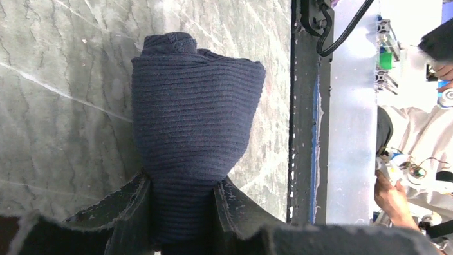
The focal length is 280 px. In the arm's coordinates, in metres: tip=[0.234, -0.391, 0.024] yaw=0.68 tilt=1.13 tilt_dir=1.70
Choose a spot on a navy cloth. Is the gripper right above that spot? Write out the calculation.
Navy cloth: pixel (197, 87)
Where the gripper would land: (166, 165)
Error right in the picture ~ -0.030 m, ignoring height (the point only appears right of the landing spot because of the viewpoint)
Error up in the picture ~ 0.036 m
Picture right, in the arm's axes = (cos(yaw), sin(yaw)) = (cos(0.68), sin(0.68)) = (0.778, 0.629)
Picture up, in the arm's axes = (-sin(yaw), cos(yaw)) = (-0.629, 0.778)
Move = error right * picture right + error up * picture up = -0.030 * (0.778, 0.629) + 0.036 * (-0.629, 0.778) = (-0.046, 0.009) m
New position = tip + move = (0.234, -0.391) + (-0.046, 0.009) = (0.188, -0.382) m
Length of the move = sqrt((-0.046)**2 + 0.009**2) = 0.047 m
Lined up (within 0.02 m)? 0.047 >= 0.02, so no
